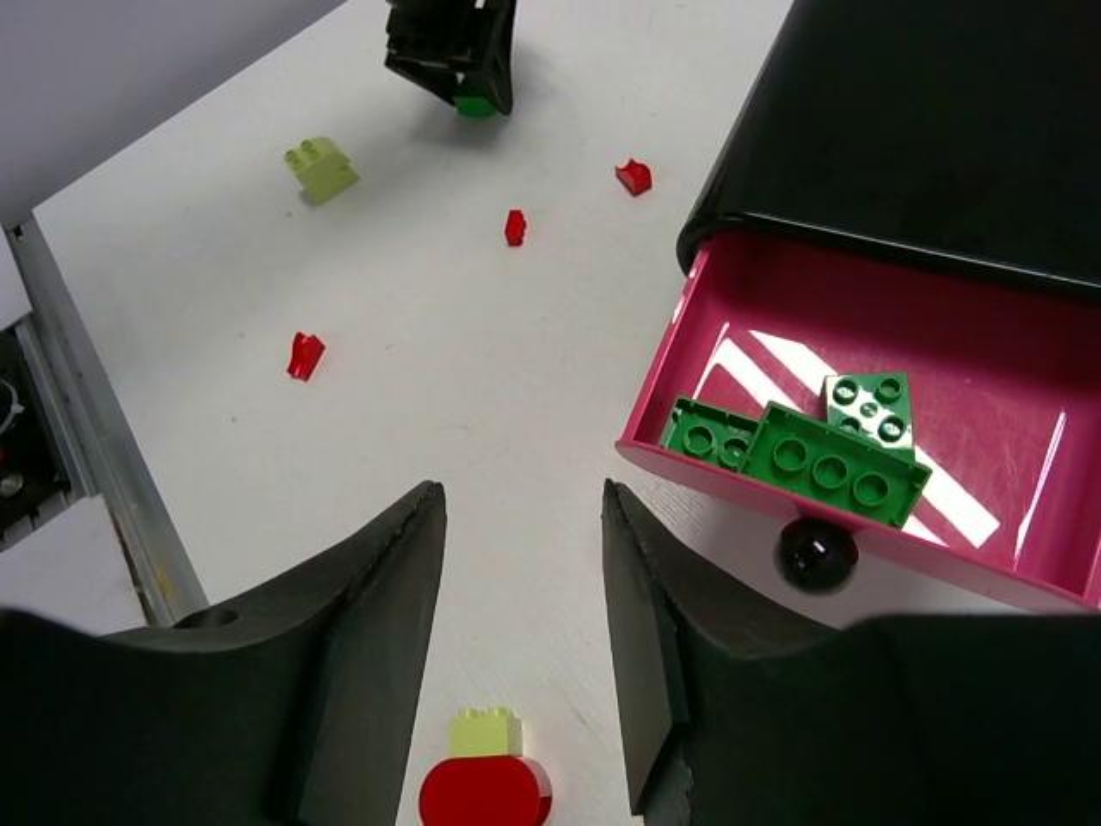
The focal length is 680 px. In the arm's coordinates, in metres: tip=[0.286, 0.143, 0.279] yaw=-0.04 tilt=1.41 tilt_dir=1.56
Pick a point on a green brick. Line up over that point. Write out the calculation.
Green brick: pixel (800, 455)
Where the gripper would land: (630, 682)
Error right in the picture ≈ 0.084 m
Error up in the picture ≈ 0.060 m
Picture right, in the arm's axes = (cos(yaw), sin(yaw)) = (cos(-0.04), sin(-0.04)) = (0.999, -0.040)
Picture up, in the arm's axes = (-sin(yaw), cos(yaw)) = (0.040, 0.999)
Move = error right × picture right + error up × picture up = 0.084 × (0.999, -0.040) + 0.060 × (0.040, 0.999) = (0.086, 0.057) m
Goal = tip + move = (0.286, 0.143) + (0.086, 0.057) = (0.372, 0.200) m
Distance to move = √(0.086² + 0.057²) = 0.103 m
Already lined up (within 0.02 m)? 0.103 ≥ 0.02, so no
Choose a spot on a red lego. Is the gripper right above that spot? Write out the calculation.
Red lego: pixel (307, 348)
Where the gripper would land: (630, 682)
Error right in the picture ≈ -0.236 m
Error up in the picture ≈ 0.246 m
Picture right, in the arm's axes = (cos(yaw), sin(yaw)) = (cos(-0.04), sin(-0.04)) = (0.999, -0.040)
Picture up, in the arm's axes = (-sin(yaw), cos(yaw)) = (0.040, 0.999)
Move = error right × picture right + error up × picture up = -0.236 × (0.999, -0.040) + 0.246 × (0.040, 0.999) = (-0.226, 0.255) m
Goal = tip + move = (0.286, 0.143) + (-0.226, 0.255) = (0.060, 0.398) m
Distance to move = √((-0.226)² + 0.255²) = 0.341 m
Lined up (within 0.02 m)? 0.341 ≥ 0.02, so no
